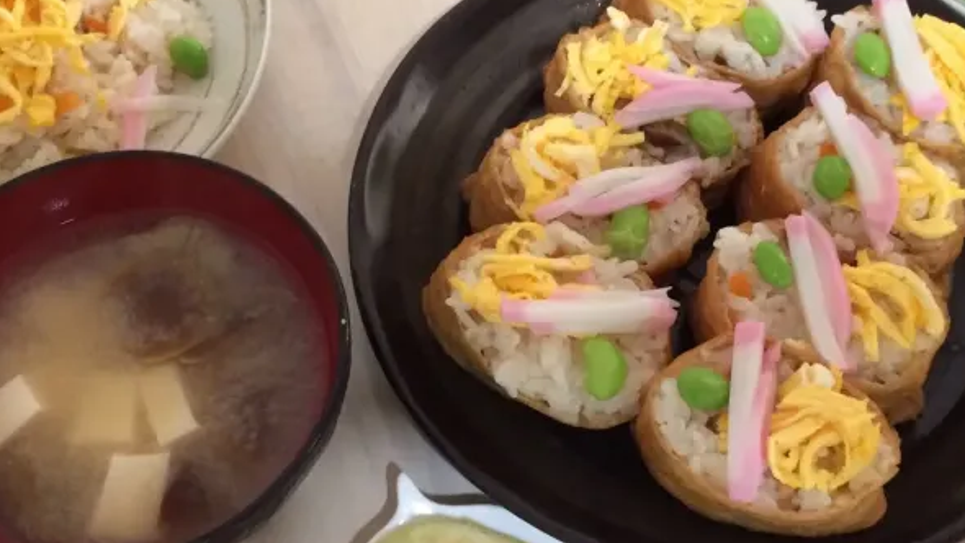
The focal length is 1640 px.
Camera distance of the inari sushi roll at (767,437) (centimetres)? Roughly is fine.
47 cm.
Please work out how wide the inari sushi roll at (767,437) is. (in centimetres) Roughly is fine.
7 cm.
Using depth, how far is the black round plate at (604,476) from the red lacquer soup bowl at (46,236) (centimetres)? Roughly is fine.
17 cm.
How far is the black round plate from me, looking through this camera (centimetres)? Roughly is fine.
48 cm.
